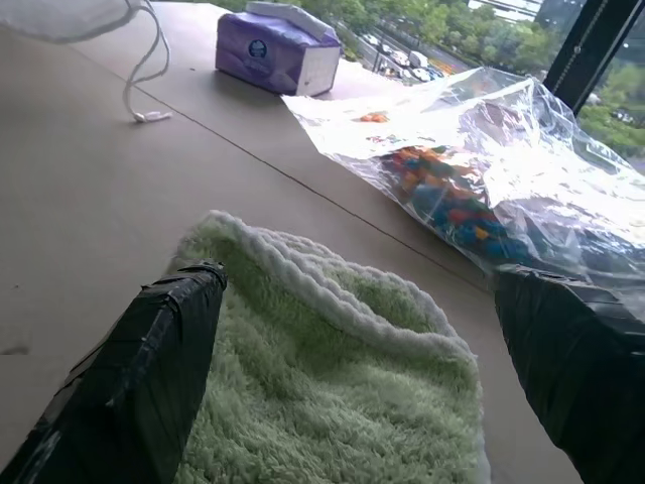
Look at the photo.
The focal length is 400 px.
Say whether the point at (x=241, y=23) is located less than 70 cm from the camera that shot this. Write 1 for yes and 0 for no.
1

